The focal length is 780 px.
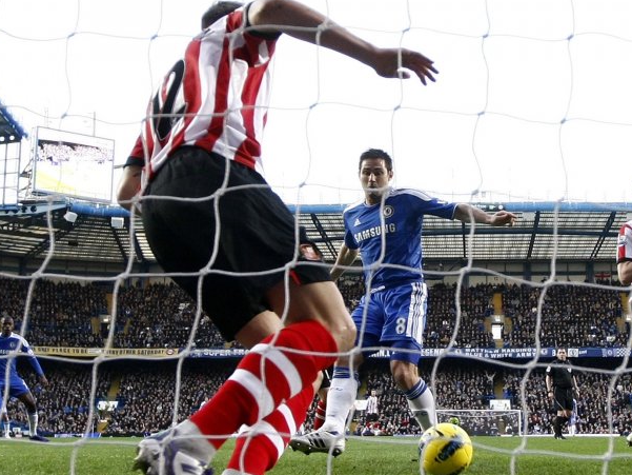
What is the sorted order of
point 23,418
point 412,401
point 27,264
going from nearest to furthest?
point 412,401
point 23,418
point 27,264

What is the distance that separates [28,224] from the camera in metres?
28.0

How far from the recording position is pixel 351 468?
18.4 feet

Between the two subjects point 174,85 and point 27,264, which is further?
point 27,264

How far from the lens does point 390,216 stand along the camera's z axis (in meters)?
5.56

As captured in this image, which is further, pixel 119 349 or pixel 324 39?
pixel 119 349

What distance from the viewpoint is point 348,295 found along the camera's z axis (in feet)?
91.6

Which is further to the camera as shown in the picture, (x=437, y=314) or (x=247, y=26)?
(x=437, y=314)

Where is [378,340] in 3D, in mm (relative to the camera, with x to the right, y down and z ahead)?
(462, 766, 5734)

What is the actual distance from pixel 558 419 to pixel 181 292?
17.6m

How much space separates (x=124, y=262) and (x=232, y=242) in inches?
1160

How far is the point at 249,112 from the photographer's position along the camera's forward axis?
270 cm

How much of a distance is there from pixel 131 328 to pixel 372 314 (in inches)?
977

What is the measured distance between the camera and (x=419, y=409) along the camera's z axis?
17.8 feet

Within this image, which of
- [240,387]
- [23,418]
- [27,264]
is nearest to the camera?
[240,387]

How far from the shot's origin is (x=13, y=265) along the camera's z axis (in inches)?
1296

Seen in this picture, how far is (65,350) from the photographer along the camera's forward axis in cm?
2728

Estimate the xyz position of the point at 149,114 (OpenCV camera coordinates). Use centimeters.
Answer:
(-59, -44, 284)

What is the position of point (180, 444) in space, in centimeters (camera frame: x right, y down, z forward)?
(-40, 62, 232)

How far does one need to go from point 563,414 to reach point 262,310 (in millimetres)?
10187

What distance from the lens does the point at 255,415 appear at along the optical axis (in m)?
2.44

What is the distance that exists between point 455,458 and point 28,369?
24111 millimetres

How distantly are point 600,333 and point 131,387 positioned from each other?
16.9m
